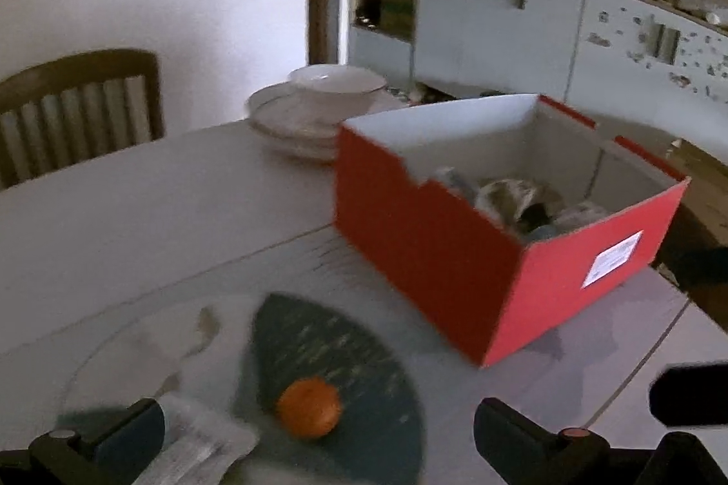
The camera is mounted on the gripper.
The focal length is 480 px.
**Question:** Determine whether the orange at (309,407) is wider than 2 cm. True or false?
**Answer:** True.

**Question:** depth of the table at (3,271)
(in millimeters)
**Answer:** 414 mm.

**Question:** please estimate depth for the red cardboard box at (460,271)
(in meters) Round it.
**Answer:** 0.32 m.

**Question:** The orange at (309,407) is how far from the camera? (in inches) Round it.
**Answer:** 11 in.

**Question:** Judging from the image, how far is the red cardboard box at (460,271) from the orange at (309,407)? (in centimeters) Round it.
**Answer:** 14 cm.

